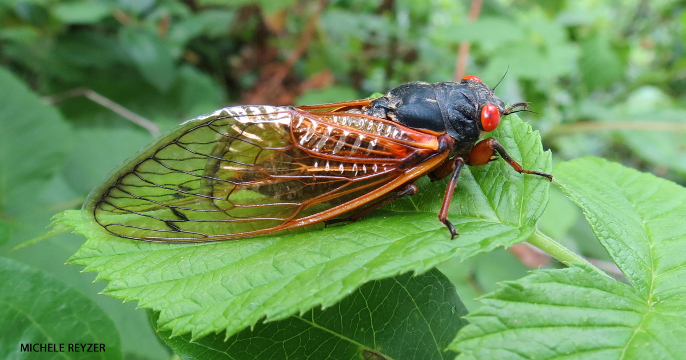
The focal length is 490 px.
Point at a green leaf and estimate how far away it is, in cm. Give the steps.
Pixel: (319, 251)
Endpoints: (107, 292), (546, 196)
Size in pixels = sqrt((546 - 107)**2 + (292 - 196)**2) = 449 px
True size ~ 3.8 cm
Depth = focal length * true size / size in pixels = 490 * 3.8 / 449 = 4.1 cm
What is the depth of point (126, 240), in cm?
4.6
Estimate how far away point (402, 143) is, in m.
0.051
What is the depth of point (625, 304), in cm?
3.6
